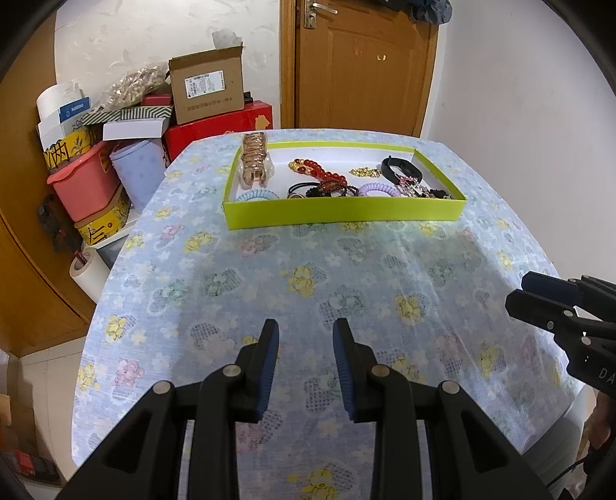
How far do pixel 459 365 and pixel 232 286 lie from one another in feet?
0.630

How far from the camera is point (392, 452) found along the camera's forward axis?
0.042 metres

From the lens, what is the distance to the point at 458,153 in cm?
108.5

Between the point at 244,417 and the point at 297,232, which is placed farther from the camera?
the point at 297,232

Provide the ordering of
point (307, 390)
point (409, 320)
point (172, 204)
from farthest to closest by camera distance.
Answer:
point (172, 204), point (409, 320), point (307, 390)

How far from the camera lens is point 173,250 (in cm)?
21.1

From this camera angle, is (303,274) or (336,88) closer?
(303,274)

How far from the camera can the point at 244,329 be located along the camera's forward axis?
0.163m

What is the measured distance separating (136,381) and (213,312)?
0.282 feet

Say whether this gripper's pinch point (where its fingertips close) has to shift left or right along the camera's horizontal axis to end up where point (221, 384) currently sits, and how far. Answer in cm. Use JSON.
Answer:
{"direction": "left", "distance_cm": 2.8}

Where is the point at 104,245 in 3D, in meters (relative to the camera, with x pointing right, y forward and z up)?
(-0.704, 0.609, 0.064)

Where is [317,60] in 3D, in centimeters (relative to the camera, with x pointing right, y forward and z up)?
(5.3, 71.6, 85.3)

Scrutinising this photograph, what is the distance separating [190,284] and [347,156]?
0.283 metres

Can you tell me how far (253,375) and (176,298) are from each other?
0.134 m

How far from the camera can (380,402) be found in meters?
0.065

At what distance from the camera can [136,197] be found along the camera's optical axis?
63.6cm

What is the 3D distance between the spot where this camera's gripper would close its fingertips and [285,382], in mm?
44

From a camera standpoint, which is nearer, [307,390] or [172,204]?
[307,390]

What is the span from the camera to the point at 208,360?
0.144m

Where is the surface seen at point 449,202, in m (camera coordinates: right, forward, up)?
(0.167, 0.230, 0.070)

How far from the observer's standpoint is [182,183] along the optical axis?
301 millimetres

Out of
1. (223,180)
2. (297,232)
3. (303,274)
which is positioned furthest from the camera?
(223,180)

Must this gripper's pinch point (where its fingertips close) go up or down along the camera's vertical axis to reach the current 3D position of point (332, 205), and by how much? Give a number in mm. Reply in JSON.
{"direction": "up", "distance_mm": 90}

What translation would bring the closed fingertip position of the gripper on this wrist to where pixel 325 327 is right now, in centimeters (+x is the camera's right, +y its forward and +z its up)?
(1.5, 3.5, -1.1)

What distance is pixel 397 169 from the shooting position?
32.8cm

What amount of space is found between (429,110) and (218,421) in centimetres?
165.7

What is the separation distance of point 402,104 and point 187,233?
1.353m
